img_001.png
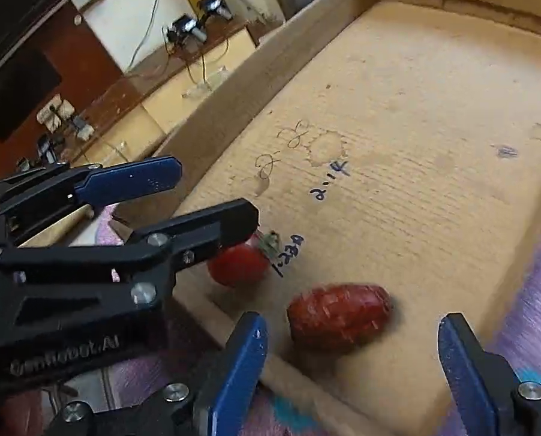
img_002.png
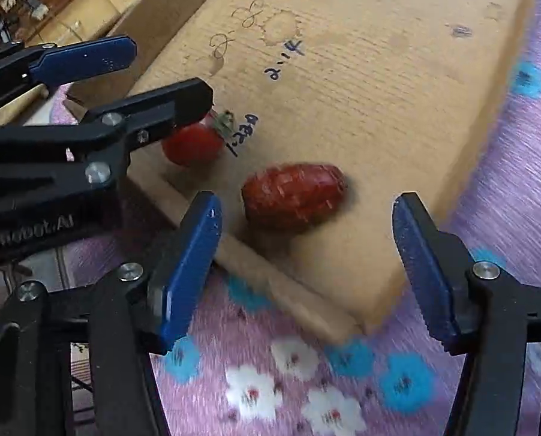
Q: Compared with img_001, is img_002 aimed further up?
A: no
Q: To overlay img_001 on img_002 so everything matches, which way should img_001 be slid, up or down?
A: up
